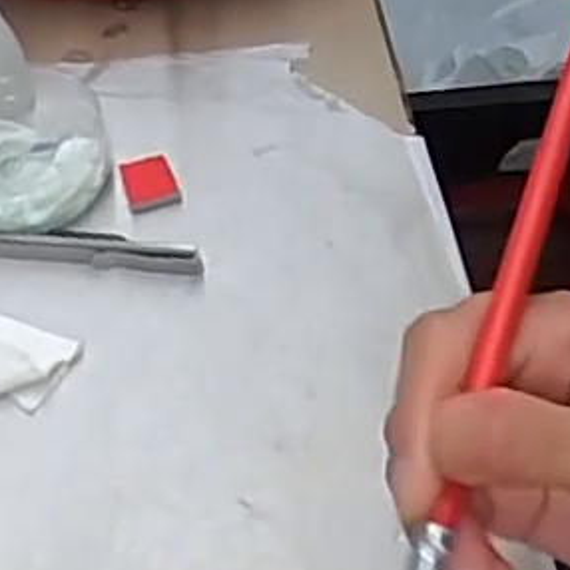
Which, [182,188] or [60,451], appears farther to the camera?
[182,188]

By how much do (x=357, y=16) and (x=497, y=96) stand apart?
0.17 metres

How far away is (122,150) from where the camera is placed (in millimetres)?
424

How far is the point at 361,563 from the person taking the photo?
0.32 meters

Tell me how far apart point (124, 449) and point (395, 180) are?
0.455 ft

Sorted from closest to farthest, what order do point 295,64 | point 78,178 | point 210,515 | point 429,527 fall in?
1. point 429,527
2. point 210,515
3. point 78,178
4. point 295,64

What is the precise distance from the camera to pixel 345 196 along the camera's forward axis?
1.324 ft

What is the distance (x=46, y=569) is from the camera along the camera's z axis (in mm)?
324

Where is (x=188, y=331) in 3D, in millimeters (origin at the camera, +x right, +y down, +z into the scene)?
(-32, 15, 376)

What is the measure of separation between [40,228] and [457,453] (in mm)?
215

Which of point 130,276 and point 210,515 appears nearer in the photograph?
point 210,515

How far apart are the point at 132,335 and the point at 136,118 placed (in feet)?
0.33

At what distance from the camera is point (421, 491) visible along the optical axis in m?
0.23

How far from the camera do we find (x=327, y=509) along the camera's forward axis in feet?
1.07

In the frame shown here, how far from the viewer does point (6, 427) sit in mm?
356

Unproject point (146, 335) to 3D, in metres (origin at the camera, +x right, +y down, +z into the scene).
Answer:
(-0.046, 0.017, 0.375)

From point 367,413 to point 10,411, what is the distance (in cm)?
11.2

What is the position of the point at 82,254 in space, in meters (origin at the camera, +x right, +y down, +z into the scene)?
(-0.069, -0.011, 0.390)

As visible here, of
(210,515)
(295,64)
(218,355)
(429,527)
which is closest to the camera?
(429,527)

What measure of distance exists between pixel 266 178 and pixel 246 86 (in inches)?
1.90

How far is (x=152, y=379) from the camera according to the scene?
0.36 metres

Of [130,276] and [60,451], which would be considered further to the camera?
[130,276]

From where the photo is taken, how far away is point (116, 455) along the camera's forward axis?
13.68 inches
